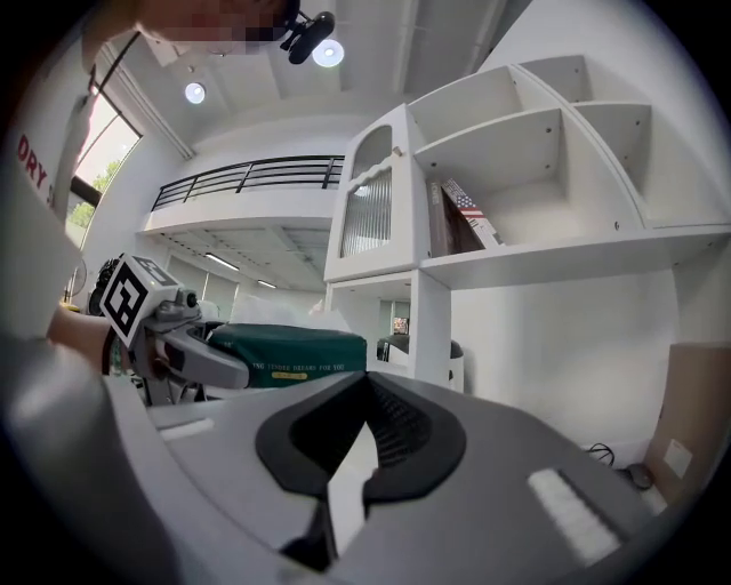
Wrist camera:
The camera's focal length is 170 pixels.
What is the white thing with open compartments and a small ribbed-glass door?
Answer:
It is a white shelving unit with a small cabinet built in.
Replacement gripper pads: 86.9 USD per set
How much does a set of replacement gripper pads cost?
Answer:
86.9 USD
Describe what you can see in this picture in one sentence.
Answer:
In a bright white room with an upper balcony, a gripper is seen up close in front of a white shelving unit, while a person to the left uses another gripper with a black-and-white marker near a dark green package.
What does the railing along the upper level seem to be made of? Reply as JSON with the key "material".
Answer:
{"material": "metal"}
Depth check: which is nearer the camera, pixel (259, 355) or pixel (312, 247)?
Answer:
pixel (259, 355)
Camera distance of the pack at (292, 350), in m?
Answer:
approximately 0.132 meters
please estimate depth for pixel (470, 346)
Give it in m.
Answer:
approximately 1.170 meters
